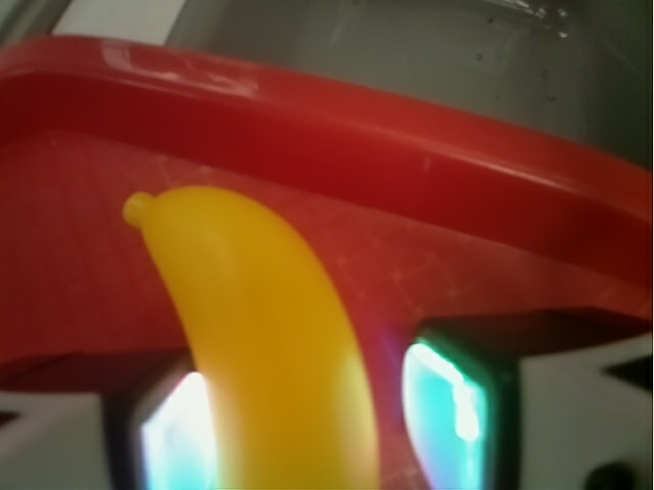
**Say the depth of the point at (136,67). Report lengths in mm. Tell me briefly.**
Measured from the camera, the point at (136,67) is 60 mm away.

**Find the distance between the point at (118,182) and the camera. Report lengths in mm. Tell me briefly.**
The point at (118,182) is at a depth of 72 mm.

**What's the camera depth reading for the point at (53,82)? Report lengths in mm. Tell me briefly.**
Relative to the camera, the point at (53,82) sits at a depth of 64 mm.

